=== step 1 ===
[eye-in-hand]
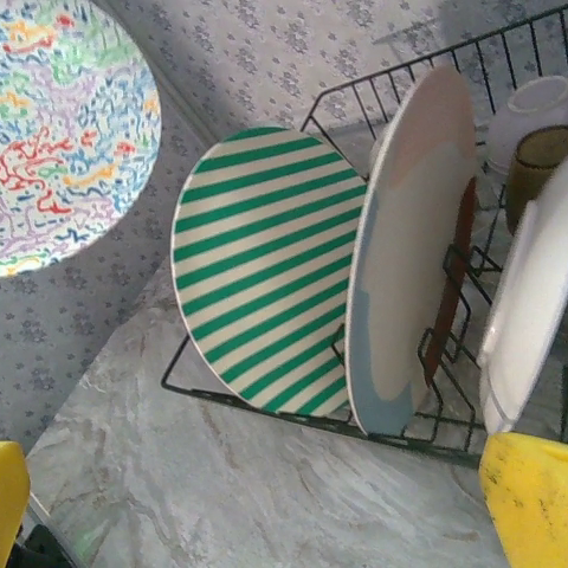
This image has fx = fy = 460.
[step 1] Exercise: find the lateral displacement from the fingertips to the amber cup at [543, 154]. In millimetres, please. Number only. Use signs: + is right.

228

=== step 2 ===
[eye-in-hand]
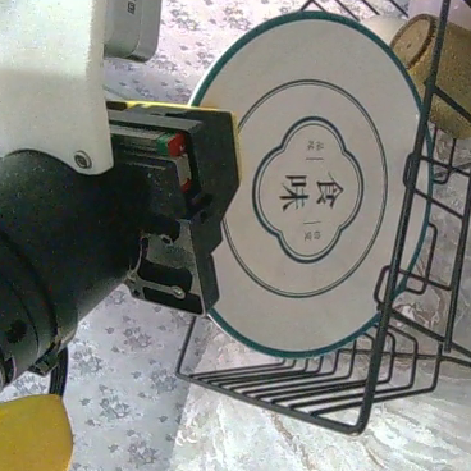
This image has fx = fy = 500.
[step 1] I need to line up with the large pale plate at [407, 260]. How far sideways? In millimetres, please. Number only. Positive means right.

100

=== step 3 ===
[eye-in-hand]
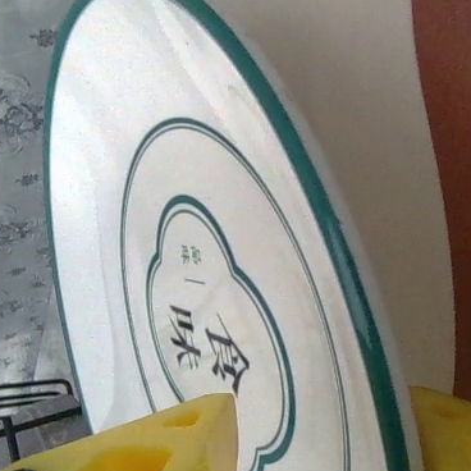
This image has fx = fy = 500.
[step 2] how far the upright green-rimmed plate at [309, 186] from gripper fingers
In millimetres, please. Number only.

200

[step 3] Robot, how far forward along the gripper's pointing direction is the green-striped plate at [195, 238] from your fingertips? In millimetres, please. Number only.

58

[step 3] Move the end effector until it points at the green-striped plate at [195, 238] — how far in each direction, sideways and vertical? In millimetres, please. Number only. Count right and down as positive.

(-34, -7)

